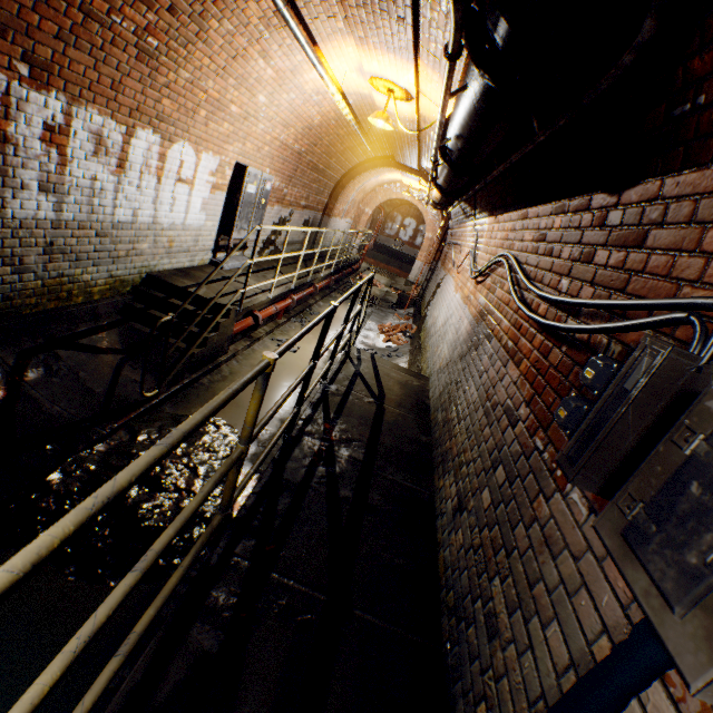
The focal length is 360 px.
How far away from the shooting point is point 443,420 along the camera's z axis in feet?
12.5

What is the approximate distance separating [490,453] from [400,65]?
4964mm

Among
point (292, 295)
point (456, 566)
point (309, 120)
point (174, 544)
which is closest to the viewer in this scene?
point (456, 566)

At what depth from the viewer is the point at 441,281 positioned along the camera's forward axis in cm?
902

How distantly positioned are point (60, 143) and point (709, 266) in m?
4.94

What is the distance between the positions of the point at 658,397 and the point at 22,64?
475 centimetres

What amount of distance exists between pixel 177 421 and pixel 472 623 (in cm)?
358

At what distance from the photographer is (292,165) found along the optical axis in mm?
8461

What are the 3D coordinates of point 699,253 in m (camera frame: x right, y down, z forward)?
(1.13, -0.34, 1.18)

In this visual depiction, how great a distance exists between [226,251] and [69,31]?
3931 millimetres

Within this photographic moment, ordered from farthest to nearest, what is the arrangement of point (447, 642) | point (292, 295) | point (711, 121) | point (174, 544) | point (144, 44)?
point (292, 295)
point (144, 44)
point (174, 544)
point (447, 642)
point (711, 121)

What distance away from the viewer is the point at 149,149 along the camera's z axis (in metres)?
4.48

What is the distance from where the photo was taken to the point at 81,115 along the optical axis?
3.52 meters

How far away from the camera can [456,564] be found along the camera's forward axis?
2217 millimetres

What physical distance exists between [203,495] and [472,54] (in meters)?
1.94

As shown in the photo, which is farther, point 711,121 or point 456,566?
point 456,566

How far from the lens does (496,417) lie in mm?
2494

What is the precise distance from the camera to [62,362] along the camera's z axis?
396 cm

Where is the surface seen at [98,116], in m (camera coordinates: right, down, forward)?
(-2.66, -2.47, 3.67)

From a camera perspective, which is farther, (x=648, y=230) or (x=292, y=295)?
(x=292, y=295)

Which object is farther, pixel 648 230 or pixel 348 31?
pixel 348 31

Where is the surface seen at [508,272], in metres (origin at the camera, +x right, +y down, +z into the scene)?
(1.36, -0.75, 3.18)

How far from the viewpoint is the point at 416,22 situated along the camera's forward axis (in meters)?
3.70
